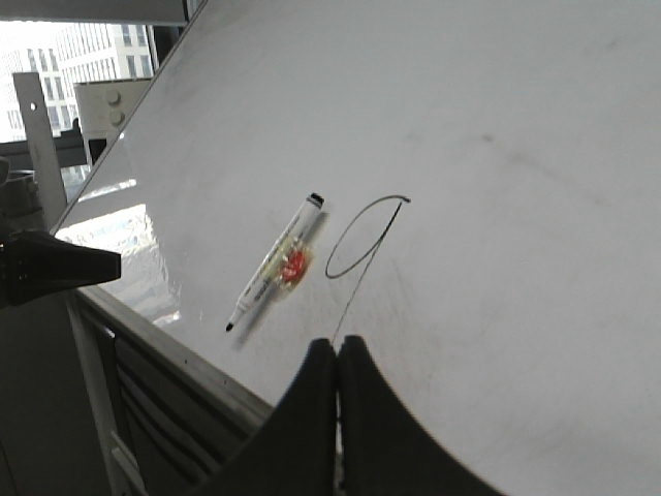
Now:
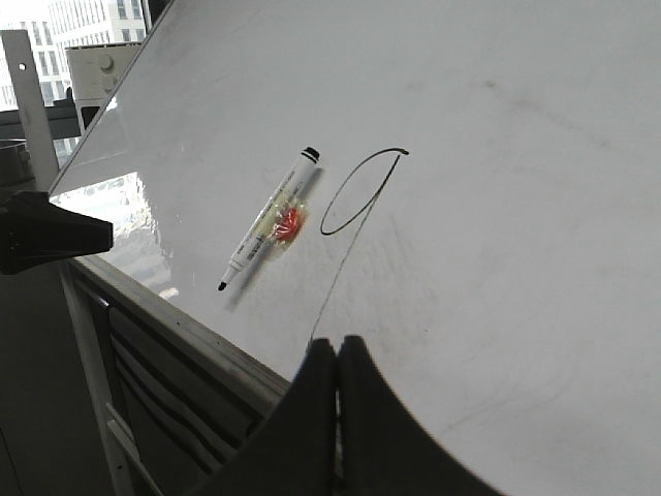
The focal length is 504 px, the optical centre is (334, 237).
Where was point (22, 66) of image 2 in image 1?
[33, 106]
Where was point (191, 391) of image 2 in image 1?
[198, 429]
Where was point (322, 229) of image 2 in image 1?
[327, 273]
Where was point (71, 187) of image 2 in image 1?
[80, 219]
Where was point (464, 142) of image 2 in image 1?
[463, 192]
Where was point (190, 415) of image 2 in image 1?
[196, 453]
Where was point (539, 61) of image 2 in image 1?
[533, 117]
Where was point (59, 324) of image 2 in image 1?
[62, 355]
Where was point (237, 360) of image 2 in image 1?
[244, 400]
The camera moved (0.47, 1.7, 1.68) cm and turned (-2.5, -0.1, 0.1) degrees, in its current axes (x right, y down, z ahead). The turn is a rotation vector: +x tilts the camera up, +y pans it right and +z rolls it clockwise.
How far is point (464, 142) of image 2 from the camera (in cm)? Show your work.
Same point in image 1: (463, 192)
Lens distortion: small
Corrected for the turn = (463, 192) rotated by (2.5, 0.1, -0.1) degrees = (464, 169)
Disparity in y = 169 - 142 = 27 px
Pixels from centre = 169 - 237 = -68 px
Depth = (focal length × move down - pixels from centre × move ahead) / disparity = (504 × 1.7 - (-68) × 1.68) / 27 = (856.8 - (-114.24)) / 27 = 971.04 / 27 = 36.0 cm
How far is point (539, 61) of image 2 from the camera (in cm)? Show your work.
Same point in image 1: (533, 117)
Lens distortion: small
Corrected for the turn = (533, 117) rotated by (2.5, 0.1, -0.1) degrees = (536, 93)
Disparity in y = 93 - 61 = 32 px
Pixels from centre = 93 - 237 = -144 px
Depth = (focal length × move down - pixels from centre × move ahead) / disparity = (504 × 1.7 - (-144) × 1.68) / 32 = (856.8 - (-241.92)) / 32 = 1098.72 / 32 = 34.3 cm
